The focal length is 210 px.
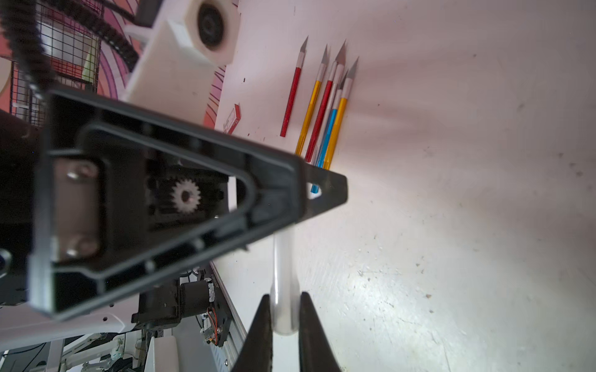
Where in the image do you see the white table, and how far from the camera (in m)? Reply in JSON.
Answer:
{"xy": [451, 225], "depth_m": 0.151}

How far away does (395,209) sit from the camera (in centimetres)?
18.3

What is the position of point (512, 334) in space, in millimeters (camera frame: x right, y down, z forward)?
(133, 82, 123)

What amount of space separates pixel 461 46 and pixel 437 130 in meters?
0.060

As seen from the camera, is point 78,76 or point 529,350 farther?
point 78,76

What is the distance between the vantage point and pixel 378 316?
18.5 cm

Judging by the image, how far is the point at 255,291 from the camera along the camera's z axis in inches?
13.45

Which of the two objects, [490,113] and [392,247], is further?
[392,247]

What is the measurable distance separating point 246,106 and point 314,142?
244mm

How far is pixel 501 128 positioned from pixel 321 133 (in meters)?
0.161

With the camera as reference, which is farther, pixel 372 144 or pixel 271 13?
pixel 271 13

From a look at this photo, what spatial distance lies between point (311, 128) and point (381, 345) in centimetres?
22.9

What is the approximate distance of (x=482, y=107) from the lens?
0.476ft

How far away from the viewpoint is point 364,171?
0.692 ft

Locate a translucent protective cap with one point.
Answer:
(283, 273)

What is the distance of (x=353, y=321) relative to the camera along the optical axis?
20.2cm

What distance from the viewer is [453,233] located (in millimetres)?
150

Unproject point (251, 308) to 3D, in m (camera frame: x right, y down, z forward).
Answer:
(-0.060, 0.190, 0.346)

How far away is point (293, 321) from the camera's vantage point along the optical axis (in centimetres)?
7.9
